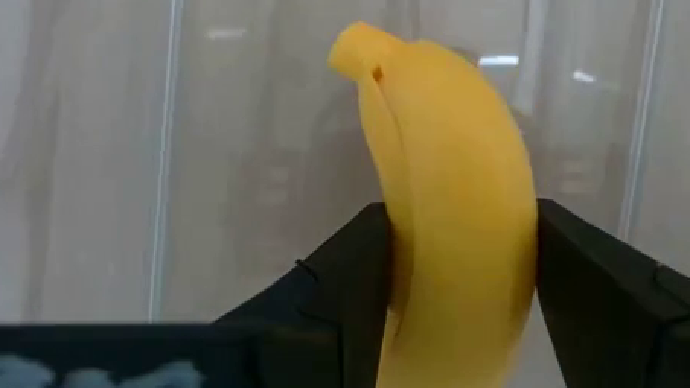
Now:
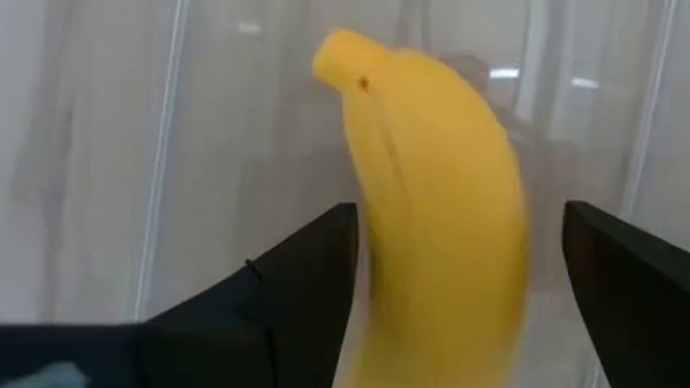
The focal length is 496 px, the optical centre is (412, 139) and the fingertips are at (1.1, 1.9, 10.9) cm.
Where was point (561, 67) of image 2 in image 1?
[560, 61]
